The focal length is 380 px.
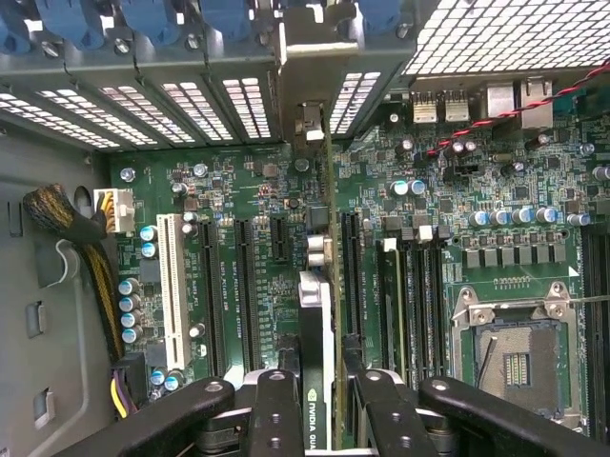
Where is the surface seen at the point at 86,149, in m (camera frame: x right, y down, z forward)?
(-0.117, -0.045, 0.201)

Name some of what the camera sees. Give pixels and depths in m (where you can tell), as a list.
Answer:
- green motherboard (248,182): 0.218 m
- gpu (318,314)

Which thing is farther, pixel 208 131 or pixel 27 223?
pixel 208 131

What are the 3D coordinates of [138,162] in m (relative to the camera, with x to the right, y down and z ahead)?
(-0.096, -0.041, 0.216)

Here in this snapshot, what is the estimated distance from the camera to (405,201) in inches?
8.68

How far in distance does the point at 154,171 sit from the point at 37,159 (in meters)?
0.061

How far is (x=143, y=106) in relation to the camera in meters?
0.141

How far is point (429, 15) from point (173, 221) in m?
0.154

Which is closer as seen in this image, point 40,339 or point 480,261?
point 40,339

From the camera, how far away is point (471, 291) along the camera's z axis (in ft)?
0.728

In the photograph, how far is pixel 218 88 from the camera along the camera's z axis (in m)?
0.128

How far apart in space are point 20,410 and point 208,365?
91mm

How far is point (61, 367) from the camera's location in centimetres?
17.3

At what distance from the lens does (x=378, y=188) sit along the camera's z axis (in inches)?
8.66

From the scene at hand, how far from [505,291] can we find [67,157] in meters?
0.252

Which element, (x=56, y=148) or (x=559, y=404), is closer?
(x=56, y=148)

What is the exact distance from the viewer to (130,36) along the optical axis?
10.6cm

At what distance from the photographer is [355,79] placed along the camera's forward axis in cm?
13.0
